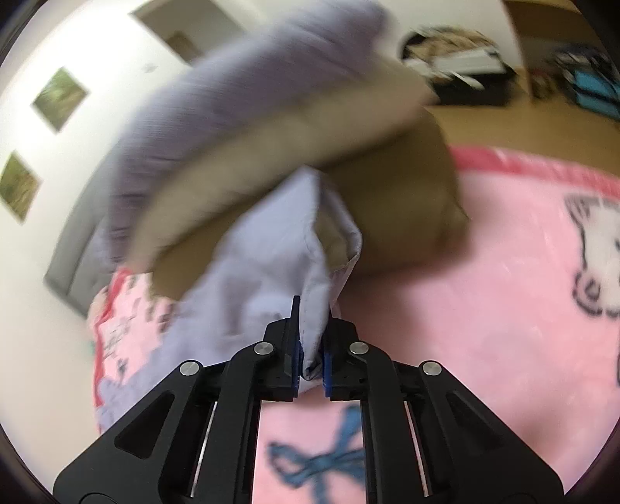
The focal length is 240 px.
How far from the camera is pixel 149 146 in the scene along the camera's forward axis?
148mm

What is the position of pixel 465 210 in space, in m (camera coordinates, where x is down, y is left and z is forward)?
(-0.035, -0.150, 0.193)

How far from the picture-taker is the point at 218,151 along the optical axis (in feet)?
0.537

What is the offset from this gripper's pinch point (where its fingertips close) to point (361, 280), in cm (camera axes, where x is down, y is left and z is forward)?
(-0.4, -4.8, 9.3)

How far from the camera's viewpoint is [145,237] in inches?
9.89

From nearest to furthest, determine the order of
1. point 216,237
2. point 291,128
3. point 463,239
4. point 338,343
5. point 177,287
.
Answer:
1. point 338,343
2. point 291,128
3. point 463,239
4. point 216,237
5. point 177,287

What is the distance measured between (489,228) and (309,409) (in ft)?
0.734

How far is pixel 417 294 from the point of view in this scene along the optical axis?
0.594 ft

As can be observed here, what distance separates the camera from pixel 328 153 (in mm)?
162

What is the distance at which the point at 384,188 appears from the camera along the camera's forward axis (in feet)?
0.521

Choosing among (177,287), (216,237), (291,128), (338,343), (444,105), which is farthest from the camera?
(444,105)

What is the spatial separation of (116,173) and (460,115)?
1.352 meters

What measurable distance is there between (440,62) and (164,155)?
1315 mm

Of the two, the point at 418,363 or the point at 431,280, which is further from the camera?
the point at 431,280

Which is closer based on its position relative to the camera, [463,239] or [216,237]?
[463,239]

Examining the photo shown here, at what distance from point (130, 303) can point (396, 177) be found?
3.380ft

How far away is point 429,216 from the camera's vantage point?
0.510ft

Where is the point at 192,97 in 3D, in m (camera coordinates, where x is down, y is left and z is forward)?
(-0.102, 0.080, 0.126)

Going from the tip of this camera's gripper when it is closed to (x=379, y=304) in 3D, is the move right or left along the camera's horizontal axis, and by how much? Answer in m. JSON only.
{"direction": "right", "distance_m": 0.059}

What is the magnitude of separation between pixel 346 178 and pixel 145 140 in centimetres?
16.3

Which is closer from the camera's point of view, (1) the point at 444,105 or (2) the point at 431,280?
(2) the point at 431,280

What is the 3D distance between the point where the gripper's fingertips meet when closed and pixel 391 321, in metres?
0.088

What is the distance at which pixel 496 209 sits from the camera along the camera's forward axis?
6.62 inches

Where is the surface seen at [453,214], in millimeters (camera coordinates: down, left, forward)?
(-23, -106, 153)

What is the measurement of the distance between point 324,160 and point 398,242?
0.267ft

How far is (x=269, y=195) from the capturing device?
0.202 meters

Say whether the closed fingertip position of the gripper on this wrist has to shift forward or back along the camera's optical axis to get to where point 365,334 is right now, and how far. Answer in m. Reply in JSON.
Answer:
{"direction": "forward", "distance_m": 0.060}
